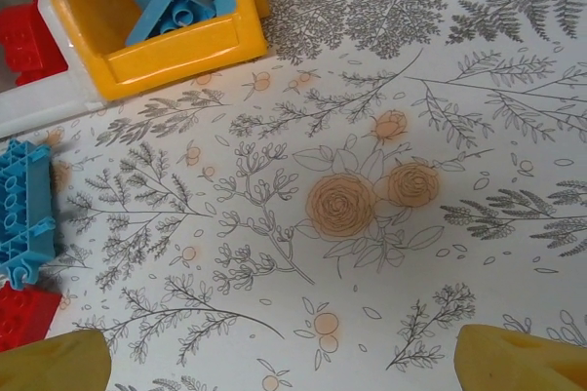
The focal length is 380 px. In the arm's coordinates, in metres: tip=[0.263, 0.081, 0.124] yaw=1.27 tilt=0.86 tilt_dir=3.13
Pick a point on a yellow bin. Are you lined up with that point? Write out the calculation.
Yellow bin: at (97, 13)
Spot straight below the gripper: (349, 348)
Offset right in the picture ≈ -0.144 m
Offset up in the picture ≈ 0.214 m
Picture right, in the arm's axes = (cos(yaw), sin(yaw)) = (cos(1.27), sin(1.27)) = (0.296, 0.955)
Picture up, in the arm's axes = (-sin(yaw), cos(yaw)) = (-0.955, 0.296)
Move = offset right * picture right + offset up * picture up = -0.144 * (0.296, 0.955) + 0.214 * (-0.955, 0.296) = (-0.247, -0.074) m
Goal = tip + move = (0.263, 0.081) + (-0.247, -0.074) = (0.016, 0.007) m
Length of the move = sqrt((-0.247)^2 + (-0.074)^2) = 0.258 m
Lined up (within 0.02 m)? 0.258 >= 0.02, so no
